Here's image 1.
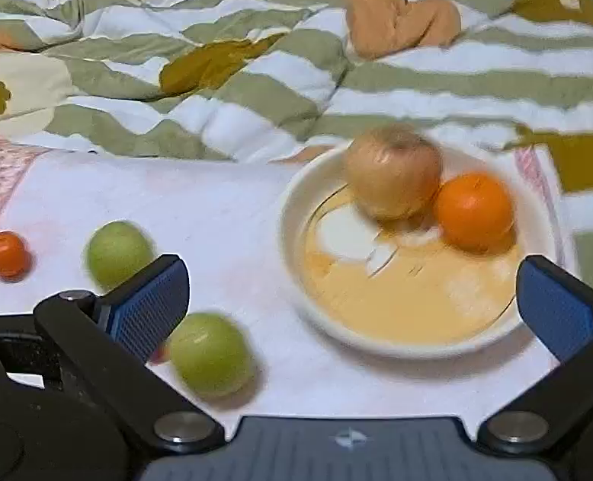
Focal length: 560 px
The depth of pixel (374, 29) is 91.3 cm.
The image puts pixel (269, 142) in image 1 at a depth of 76.6 cm.
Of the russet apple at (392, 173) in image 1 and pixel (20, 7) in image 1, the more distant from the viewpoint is pixel (20, 7) in image 1.
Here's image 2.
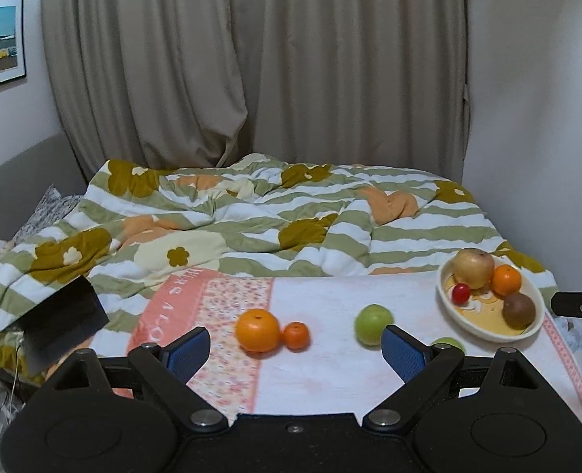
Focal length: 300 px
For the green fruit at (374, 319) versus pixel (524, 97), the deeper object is pixel (524, 97).
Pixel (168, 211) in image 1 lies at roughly 45.9 cm from the camera.
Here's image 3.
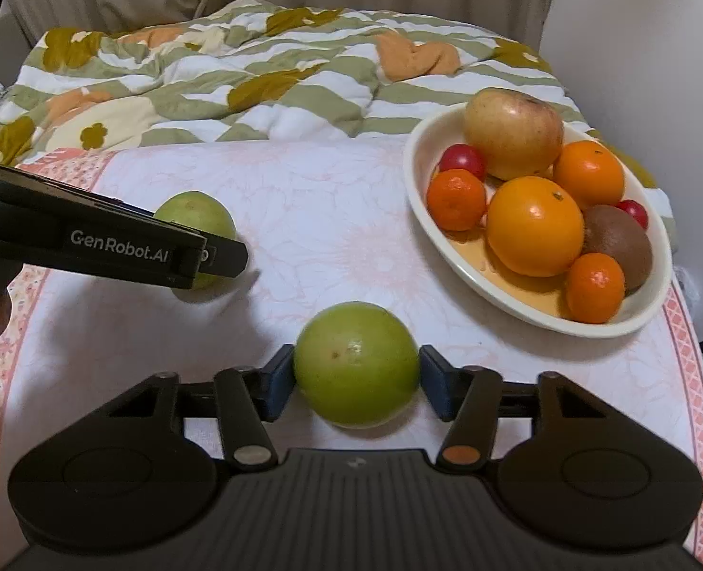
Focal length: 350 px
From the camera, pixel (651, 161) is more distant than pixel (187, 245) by 44.7 cm.
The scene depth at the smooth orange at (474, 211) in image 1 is 38.8 cm.
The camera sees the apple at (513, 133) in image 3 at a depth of 19.0 cm.
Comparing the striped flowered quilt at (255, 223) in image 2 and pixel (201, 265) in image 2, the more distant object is the striped flowered quilt at (255, 223) in image 2.
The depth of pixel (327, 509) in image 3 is 4.6 cm.
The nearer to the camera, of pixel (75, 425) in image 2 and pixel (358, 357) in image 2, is pixel (75, 425) in image 2.
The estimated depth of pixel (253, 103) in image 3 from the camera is 60.0 cm.
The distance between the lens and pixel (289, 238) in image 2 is 89.6 cm.
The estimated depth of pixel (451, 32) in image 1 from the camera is 92.8 cm.
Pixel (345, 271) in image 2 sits 75.9 cm from the camera.
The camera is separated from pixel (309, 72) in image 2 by 129.9 cm.
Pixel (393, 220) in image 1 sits 43.4 cm from the camera.
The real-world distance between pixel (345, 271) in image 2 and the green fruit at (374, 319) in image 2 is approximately 40.1 cm.
